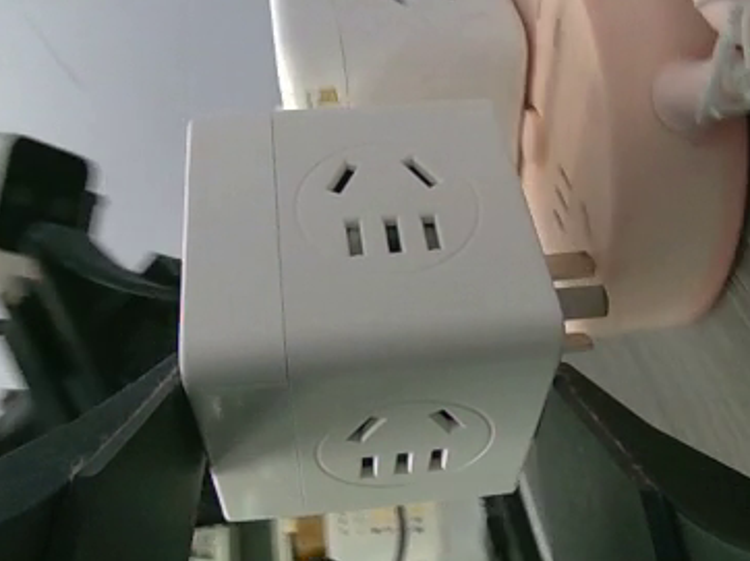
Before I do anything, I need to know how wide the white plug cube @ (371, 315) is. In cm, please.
approx. 5.5 cm
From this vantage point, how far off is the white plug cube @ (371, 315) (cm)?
approx. 11.9 cm
